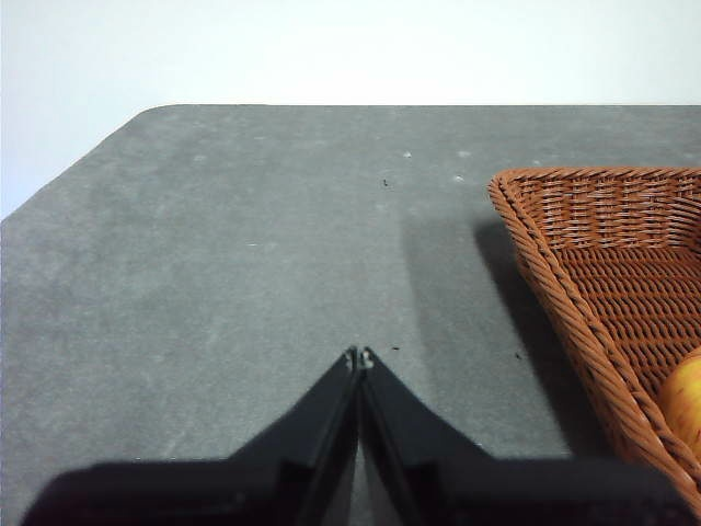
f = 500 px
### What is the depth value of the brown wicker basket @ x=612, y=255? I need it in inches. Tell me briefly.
Maybe 14.7 inches.

